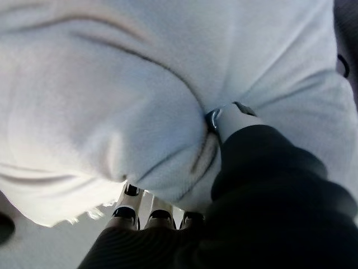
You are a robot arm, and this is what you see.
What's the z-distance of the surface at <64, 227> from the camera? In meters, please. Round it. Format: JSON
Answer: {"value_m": 0.35}
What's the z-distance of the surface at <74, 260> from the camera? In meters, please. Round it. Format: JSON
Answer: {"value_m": 0.35}
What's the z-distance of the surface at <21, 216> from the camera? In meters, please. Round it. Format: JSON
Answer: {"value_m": 0.32}
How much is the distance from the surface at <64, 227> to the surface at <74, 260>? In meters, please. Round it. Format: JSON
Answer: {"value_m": 0.07}
